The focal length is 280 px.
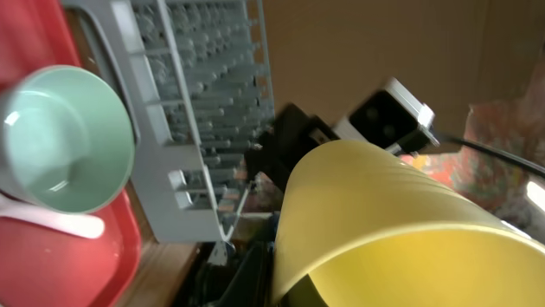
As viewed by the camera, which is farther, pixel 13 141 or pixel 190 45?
pixel 190 45

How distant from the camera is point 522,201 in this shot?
8.369ft

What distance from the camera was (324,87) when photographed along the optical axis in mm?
801

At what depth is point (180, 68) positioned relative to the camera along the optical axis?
285 mm

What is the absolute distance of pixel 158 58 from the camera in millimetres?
289

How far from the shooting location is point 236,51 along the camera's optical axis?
643mm

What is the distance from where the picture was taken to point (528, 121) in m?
2.210

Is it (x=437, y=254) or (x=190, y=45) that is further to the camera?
(x=190, y=45)

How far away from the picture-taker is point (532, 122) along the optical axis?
2208 millimetres

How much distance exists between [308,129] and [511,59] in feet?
2.617

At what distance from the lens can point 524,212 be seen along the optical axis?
259.8 centimetres

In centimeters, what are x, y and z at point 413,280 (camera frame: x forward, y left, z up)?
(10.8, -5.5, -5.0)

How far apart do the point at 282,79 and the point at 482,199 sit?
274.6cm

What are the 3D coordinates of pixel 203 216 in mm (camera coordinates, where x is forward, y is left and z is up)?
(374, 92, -84)

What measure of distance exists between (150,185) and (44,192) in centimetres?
12.8

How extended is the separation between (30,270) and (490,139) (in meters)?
2.925

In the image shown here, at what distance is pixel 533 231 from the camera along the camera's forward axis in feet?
8.093

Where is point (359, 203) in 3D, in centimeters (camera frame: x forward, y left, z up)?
(7.3, -2.3, -1.3)

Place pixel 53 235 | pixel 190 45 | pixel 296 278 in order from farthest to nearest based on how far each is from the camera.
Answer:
1. pixel 190 45
2. pixel 53 235
3. pixel 296 278

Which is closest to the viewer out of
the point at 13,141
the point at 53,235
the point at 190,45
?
the point at 13,141

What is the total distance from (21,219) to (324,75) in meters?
0.716

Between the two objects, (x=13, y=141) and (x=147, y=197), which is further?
(x=147, y=197)

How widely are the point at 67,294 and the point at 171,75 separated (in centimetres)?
23.3
